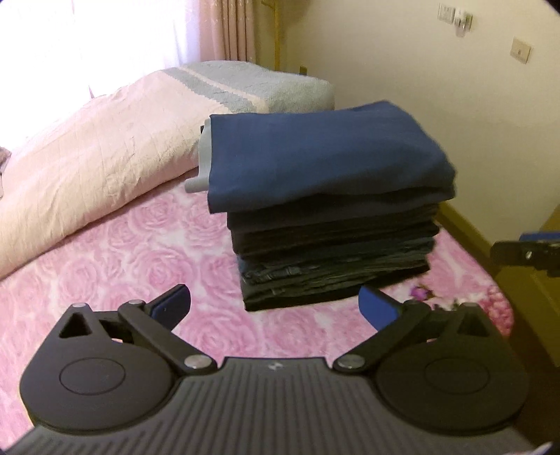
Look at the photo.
Q1. How far is the pink rose-pattern bed cover at (146,266) from me, looking through this camera, in cm? A rough figure will do. Digits only.
A1. 48

Q2. Which object has the greater depth, pixel (61,162) or pixel (412,99)?
A2. pixel (412,99)

Q3. Can you tell me which is farther away, pixel (399,69) or pixel (285,155)?
A3. pixel (399,69)

Q4. Determine whether pixel (98,132) is positioned farther from the camera than pixel (241,67).
A4. no

Q5. distance from camera to pixel (433,90), in cm? A rough figure will do. Digits only.
A5. 98

